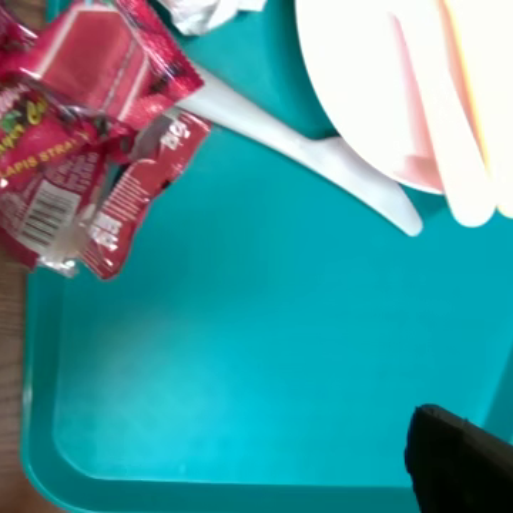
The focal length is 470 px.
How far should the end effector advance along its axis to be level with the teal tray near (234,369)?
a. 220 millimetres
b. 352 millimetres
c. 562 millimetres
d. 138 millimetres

d

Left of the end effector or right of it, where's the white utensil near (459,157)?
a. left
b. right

b

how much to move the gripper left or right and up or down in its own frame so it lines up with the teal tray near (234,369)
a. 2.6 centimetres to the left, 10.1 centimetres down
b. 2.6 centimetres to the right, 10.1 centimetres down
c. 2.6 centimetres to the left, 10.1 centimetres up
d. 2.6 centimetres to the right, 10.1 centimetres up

b

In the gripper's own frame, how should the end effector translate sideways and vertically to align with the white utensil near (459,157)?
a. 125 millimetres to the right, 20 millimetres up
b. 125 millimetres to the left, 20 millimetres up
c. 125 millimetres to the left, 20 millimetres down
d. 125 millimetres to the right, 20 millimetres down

a

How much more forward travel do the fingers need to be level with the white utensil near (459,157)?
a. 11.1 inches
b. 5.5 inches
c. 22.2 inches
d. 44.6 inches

b

